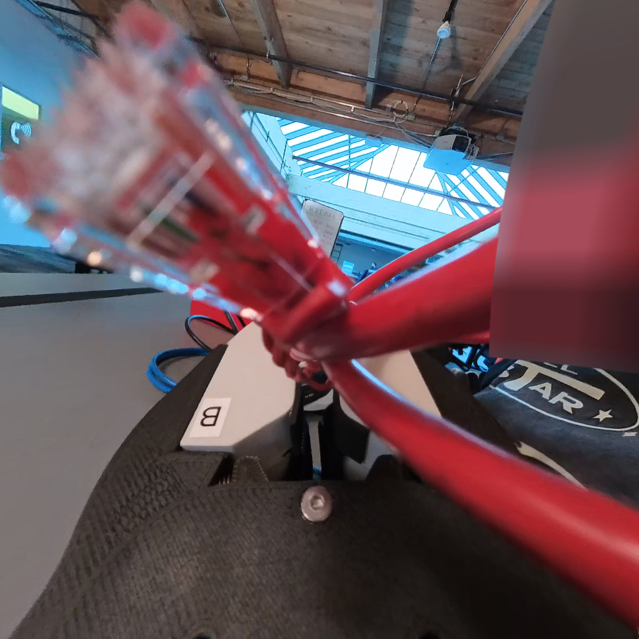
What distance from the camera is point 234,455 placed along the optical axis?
6.2cm

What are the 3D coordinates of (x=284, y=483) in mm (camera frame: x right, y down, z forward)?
(-7, 32, 52)

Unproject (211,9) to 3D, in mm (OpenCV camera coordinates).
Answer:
(-1304, -3736, 3227)

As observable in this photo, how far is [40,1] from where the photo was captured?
324.9 centimetres

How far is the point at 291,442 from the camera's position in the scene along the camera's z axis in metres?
0.073

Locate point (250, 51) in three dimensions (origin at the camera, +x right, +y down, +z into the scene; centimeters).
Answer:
(-86.4, -336.7, 337.2)

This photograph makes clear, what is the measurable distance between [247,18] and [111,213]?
4.852 m

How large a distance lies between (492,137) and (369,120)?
168.2cm

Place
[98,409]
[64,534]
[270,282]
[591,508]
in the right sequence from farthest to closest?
1. [98,409]
2. [64,534]
3. [270,282]
4. [591,508]

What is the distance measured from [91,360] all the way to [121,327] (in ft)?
0.432

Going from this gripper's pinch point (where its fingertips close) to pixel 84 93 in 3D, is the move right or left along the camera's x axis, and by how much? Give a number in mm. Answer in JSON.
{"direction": "left", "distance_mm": 33}

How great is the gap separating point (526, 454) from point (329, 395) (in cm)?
18.3

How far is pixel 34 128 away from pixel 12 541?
18.740ft

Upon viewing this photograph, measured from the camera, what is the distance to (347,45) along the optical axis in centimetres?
319.4

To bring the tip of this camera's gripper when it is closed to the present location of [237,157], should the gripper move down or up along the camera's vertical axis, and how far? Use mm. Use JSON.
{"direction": "up", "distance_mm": 17}

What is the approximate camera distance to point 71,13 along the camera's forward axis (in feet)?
10.705

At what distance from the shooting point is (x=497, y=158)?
371.6 cm

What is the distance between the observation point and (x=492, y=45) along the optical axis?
8.834 feet

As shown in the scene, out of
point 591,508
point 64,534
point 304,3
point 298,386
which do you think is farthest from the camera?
point 304,3

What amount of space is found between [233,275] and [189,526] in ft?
0.147

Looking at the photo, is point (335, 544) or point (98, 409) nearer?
point (335, 544)

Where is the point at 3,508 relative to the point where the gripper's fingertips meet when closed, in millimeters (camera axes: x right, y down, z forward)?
(-174, 114, 5)

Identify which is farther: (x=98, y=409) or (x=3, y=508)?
(x=98, y=409)

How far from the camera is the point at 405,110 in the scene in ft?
12.360

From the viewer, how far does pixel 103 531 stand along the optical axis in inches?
1.94

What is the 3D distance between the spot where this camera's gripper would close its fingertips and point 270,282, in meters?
0.092

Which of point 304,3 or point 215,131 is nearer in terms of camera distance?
point 215,131
